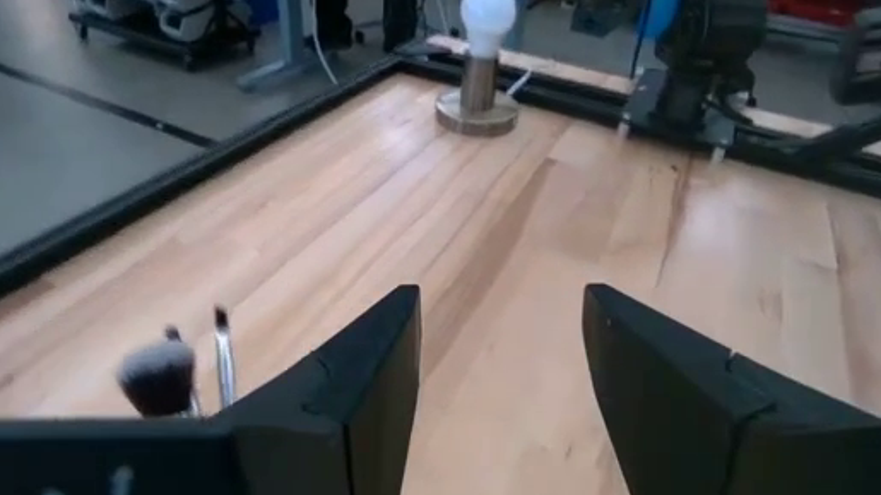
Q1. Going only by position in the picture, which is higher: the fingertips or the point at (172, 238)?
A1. The point at (172, 238)

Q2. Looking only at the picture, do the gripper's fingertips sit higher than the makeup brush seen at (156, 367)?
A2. Yes

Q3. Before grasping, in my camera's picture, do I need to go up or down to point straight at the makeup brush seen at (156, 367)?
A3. Down

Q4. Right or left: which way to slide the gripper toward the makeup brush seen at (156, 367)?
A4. Left

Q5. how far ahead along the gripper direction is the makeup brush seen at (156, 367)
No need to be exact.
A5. 7 centimetres

